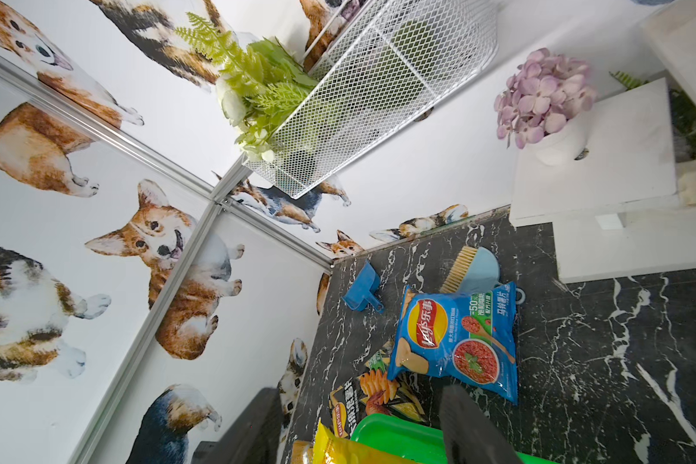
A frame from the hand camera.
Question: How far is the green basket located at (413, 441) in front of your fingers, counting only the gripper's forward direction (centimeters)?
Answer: 20.5 centimeters

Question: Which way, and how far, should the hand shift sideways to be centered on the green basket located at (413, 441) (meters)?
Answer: Right 0.077 meters

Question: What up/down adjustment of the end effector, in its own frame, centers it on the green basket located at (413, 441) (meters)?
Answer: Down 0.375 meters

